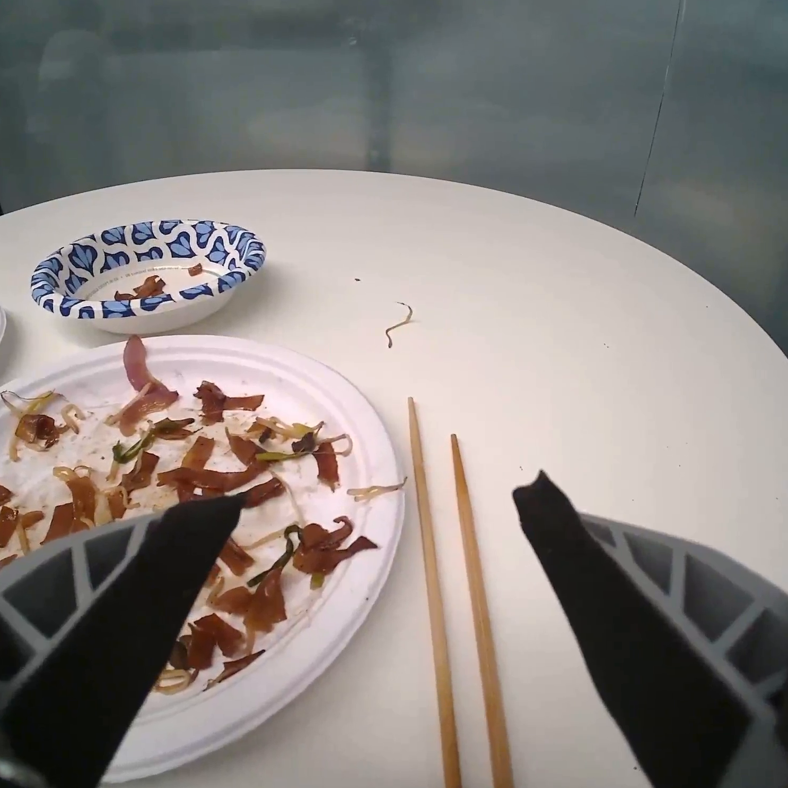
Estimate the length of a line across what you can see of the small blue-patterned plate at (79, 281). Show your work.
True span ~ 16.9 cm
Opposite edges: (31, 291), (263, 264)
Apparent span = sqrt((263 - 31)**2 + (291 - 264)**2) = 234 px
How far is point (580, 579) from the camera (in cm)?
8.9
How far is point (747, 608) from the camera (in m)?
0.066
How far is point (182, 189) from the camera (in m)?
0.711
